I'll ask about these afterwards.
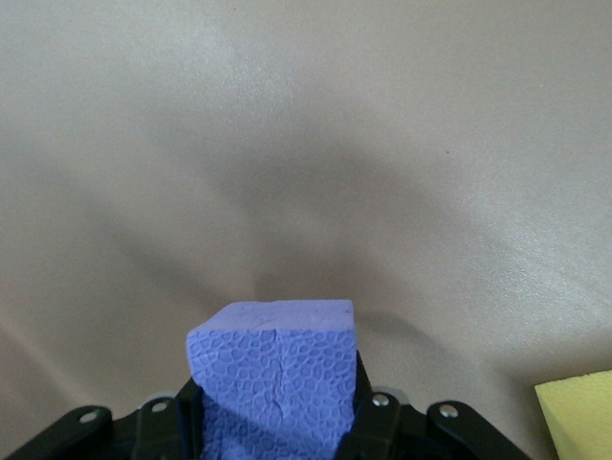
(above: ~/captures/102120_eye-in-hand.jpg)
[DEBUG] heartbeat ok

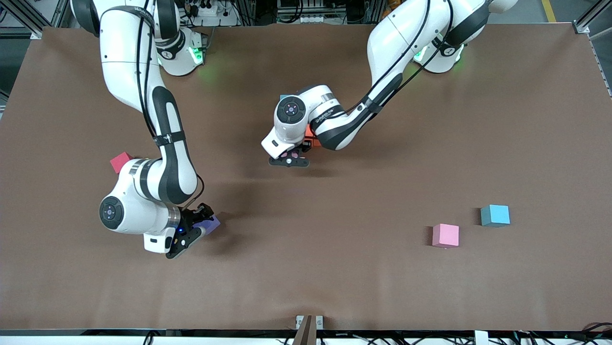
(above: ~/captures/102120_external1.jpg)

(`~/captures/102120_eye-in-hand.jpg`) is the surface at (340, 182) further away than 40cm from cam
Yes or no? No.
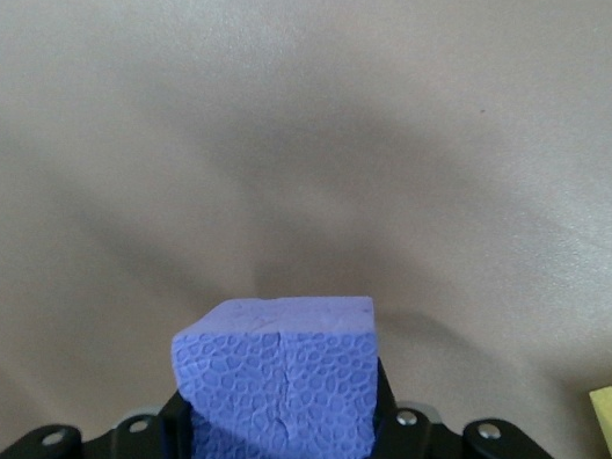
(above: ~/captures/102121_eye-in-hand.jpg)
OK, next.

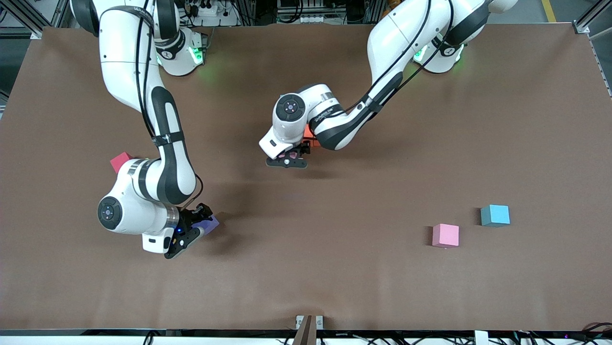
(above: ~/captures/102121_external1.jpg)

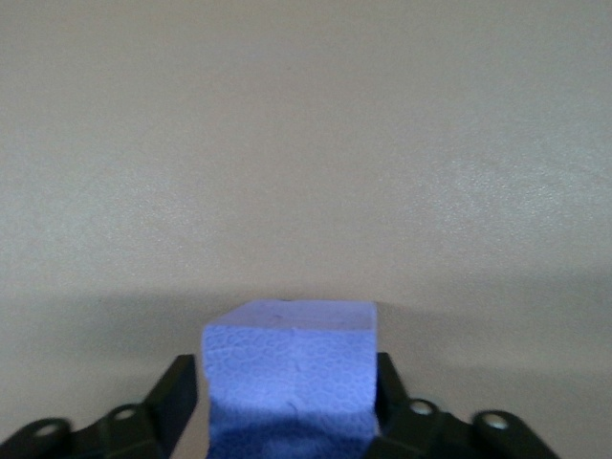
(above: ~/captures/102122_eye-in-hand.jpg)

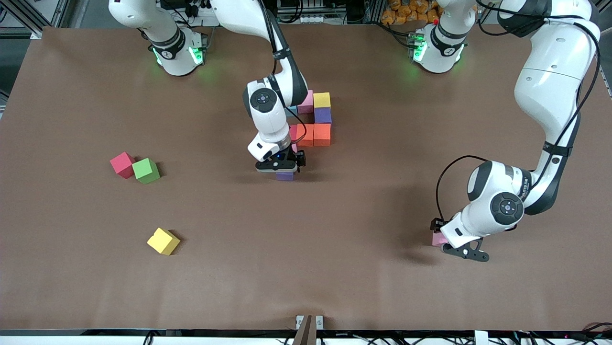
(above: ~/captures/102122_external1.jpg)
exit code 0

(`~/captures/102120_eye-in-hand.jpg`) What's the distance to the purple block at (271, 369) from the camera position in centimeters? 11.7
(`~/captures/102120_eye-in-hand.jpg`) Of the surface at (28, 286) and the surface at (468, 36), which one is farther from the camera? surface at (28, 286)
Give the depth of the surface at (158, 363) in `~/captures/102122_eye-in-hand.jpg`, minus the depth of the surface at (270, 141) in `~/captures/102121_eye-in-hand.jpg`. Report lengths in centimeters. -3.0
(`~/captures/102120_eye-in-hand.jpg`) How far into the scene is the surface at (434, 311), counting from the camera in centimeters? 19.9
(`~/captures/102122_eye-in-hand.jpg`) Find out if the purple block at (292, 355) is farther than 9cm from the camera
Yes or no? Yes.
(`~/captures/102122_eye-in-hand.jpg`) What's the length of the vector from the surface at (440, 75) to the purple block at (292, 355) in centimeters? 15.0
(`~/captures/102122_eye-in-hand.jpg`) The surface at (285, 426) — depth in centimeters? 12.4
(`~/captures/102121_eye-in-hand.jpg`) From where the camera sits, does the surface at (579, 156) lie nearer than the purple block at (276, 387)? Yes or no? No.
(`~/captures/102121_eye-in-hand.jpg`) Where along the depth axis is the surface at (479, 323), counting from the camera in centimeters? 19.8
